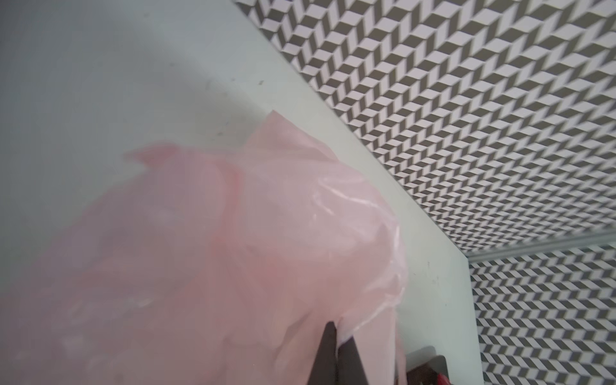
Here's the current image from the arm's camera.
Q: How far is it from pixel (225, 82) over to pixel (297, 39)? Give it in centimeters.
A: 18.3
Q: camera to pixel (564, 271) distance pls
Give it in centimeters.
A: 67.2
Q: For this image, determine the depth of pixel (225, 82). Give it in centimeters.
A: 31.8
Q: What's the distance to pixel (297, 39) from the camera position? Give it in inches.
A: 16.1
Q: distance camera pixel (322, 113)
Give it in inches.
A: 18.3
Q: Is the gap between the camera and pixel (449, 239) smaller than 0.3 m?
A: No
